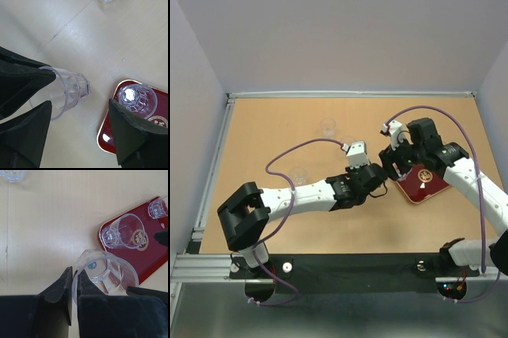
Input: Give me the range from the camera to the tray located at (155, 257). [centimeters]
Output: 37.2 cm
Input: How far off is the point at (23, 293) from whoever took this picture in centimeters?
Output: 23.2 cm
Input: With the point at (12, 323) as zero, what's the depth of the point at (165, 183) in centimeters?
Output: 38.4 cm
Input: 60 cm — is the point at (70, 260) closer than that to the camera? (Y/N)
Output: Y
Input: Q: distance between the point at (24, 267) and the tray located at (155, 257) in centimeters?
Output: 32.8 cm
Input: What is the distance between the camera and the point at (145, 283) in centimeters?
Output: 35.3 cm
